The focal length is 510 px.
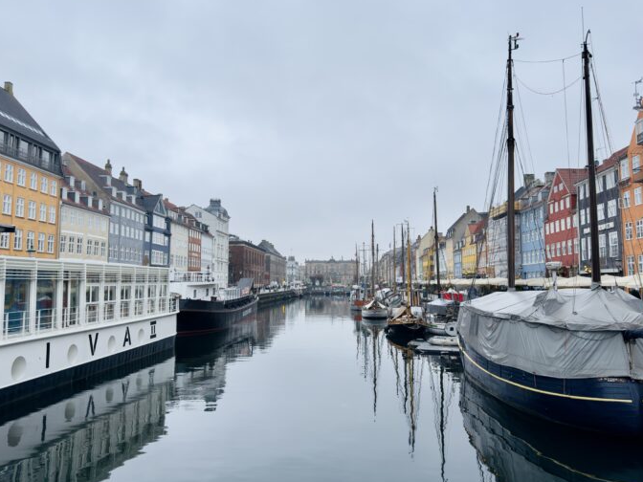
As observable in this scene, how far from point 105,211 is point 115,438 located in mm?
49421

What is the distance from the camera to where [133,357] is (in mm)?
32089

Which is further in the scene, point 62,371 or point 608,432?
point 62,371

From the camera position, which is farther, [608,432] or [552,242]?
[552,242]

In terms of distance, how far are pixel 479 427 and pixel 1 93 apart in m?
53.2

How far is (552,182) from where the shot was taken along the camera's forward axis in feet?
226

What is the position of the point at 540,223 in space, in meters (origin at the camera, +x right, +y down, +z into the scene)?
(30.90, -2.51, 72.76)

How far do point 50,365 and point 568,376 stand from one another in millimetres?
20923

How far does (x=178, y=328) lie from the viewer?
49433 mm

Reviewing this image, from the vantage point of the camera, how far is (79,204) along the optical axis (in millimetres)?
57008

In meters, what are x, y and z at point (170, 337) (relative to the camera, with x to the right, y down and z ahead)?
(-11.63, 7.41, 39.50)

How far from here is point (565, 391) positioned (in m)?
16.9

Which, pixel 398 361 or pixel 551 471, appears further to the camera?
pixel 398 361

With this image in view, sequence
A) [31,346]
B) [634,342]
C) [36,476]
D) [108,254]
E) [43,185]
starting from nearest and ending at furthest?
[36,476]
[634,342]
[31,346]
[43,185]
[108,254]

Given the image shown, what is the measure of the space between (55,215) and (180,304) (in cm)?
1737

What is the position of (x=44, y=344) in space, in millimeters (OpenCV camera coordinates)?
(-12096, 4530, 22302)

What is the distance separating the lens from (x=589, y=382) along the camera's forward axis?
53.3ft

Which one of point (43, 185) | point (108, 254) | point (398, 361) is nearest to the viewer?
point (398, 361)

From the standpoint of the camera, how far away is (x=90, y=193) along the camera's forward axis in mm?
61627

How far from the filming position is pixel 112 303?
30.6 meters

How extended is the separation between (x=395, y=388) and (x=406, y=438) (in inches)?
333

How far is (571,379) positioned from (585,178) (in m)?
48.4

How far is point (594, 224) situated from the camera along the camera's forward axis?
67.0 feet
